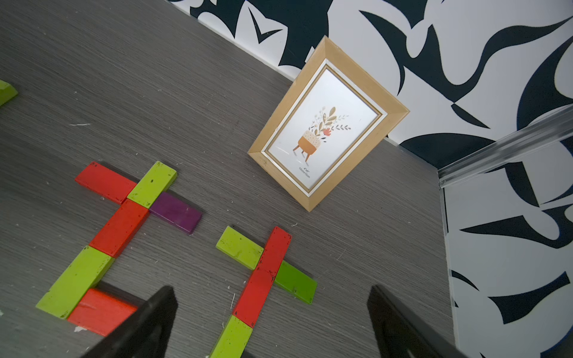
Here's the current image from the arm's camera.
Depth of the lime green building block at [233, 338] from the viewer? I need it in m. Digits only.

0.228

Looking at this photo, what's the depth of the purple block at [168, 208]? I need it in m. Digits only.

0.261

